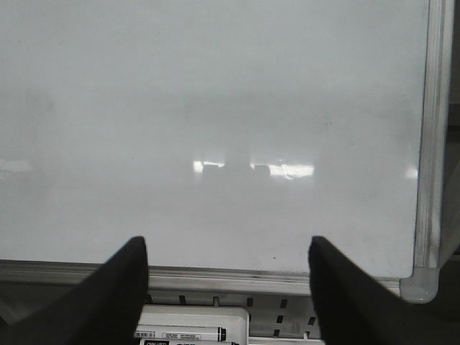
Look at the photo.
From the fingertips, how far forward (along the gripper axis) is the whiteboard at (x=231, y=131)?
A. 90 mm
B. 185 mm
B.
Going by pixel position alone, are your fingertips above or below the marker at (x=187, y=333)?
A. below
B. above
B.
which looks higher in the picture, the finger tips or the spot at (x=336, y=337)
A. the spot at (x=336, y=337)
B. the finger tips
B.
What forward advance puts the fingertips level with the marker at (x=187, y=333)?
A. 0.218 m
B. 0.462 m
A.
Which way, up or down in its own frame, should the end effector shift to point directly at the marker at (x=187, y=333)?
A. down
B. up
A.
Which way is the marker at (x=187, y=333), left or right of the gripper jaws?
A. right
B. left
B.
